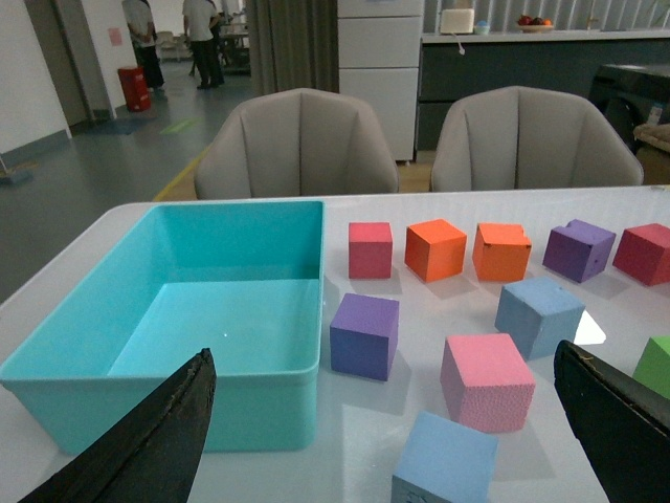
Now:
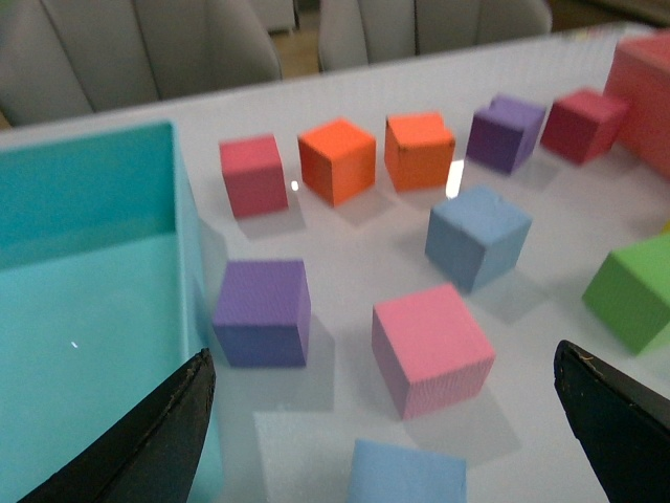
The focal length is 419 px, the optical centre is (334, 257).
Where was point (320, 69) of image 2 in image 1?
[430, 190]
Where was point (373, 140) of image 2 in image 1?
[464, 236]
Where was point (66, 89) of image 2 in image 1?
[238, 180]
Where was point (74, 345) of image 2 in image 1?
[225, 334]
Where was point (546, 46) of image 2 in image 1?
[636, 193]
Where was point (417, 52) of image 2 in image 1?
[515, 187]
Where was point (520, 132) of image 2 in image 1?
[590, 245]
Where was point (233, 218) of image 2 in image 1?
[348, 278]
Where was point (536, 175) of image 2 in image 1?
[606, 287]
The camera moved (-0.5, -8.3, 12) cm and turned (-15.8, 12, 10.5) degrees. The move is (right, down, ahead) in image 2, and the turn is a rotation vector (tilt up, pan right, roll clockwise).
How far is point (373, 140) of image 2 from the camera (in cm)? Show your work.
Same point in image 1: (464, 236)
Lens distortion: small
Corrected for the turn = (464, 236) rotated by (15.8, -12, -10.5) degrees = (360, 103)
Disparity in y = 103 - 140 = -37 px
Pixels from centre = 103 - 257 = -154 px
Depth = (focal length * move down - pixels from centre * move ahead) / disparity = (419 * (-8.3) - (-154) * 12) / (-37) = (-3477.7 - (-1848)) / (-37) = -1629.7 / (-37) = 44.0 cm
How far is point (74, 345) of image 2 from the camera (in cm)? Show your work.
Same point in image 1: (225, 334)
Lens distortion: small
Corrected for the turn = (225, 334) rotated by (15.8, -12, -10.5) degrees = (134, 247)
Disparity in y = 247 - 345 = -98 px
Pixels from centre = 247 - 257 = -10 px
Depth = (focal length * move down - pixels from centre * move ahead) / disparity = (419 * (-8.3) - (-10) * 12) / (-98) = (-3477.7 - (-120)) / (-98) = -3357.7 / (-98) = 34.3 cm
